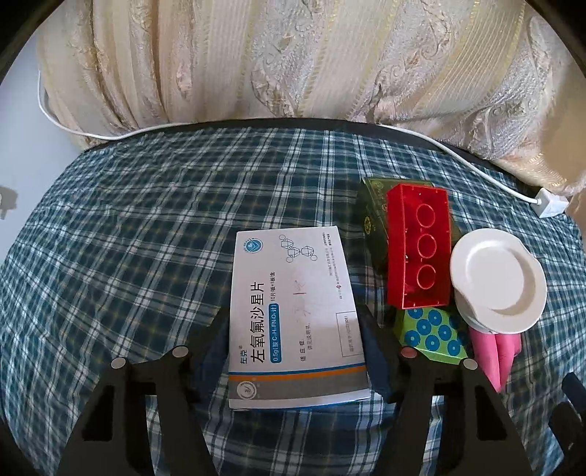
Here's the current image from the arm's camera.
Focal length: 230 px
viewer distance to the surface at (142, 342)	0.112m.
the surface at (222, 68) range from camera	0.232m.
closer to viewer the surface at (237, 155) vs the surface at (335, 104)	The surface at (237, 155).
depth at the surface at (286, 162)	0.224m.
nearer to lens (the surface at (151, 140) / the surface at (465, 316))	The surface at (465, 316).
